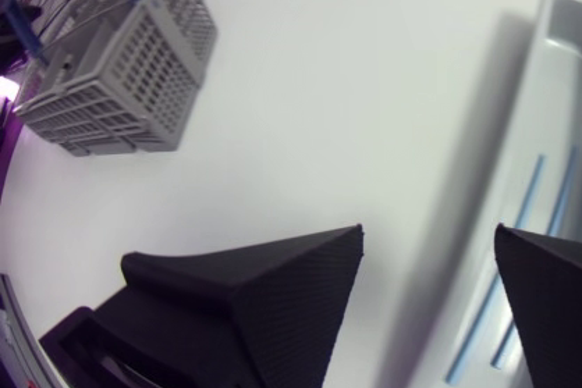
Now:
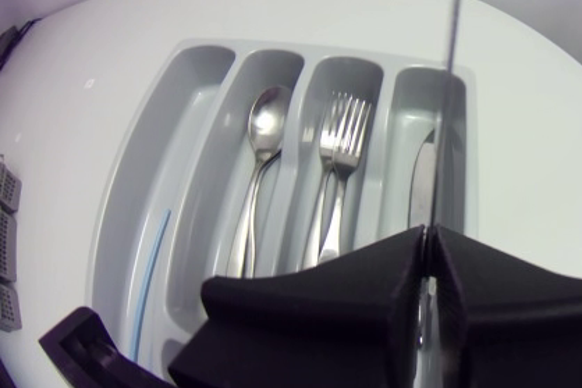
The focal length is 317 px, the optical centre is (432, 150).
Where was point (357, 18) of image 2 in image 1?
out of view
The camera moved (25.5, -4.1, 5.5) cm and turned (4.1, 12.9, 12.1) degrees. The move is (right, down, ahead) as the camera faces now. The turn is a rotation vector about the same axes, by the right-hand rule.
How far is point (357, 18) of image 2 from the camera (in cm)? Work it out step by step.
In image 1: out of view, so can't triangulate
Depth ≈ 35.1 cm
